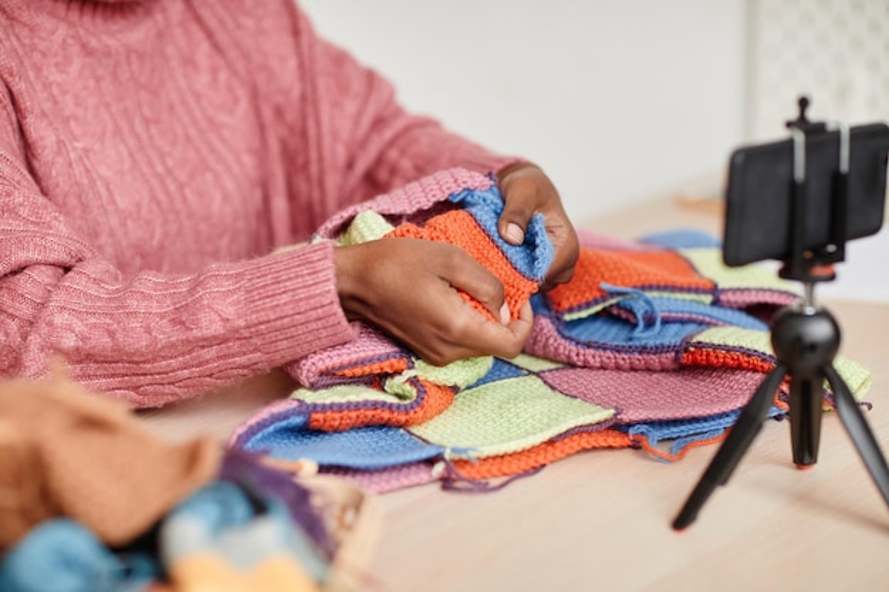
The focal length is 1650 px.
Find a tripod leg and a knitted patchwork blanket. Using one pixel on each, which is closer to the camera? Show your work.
Tripod leg: at (732, 447), depth ≈ 92.0 cm
Knitted patchwork blanket: at (571, 374), depth ≈ 113.1 cm
Depths: 92.0 < 113.1
Closer: tripod leg
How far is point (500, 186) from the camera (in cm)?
117.9
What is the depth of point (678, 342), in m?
1.116
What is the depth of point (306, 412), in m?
1.027
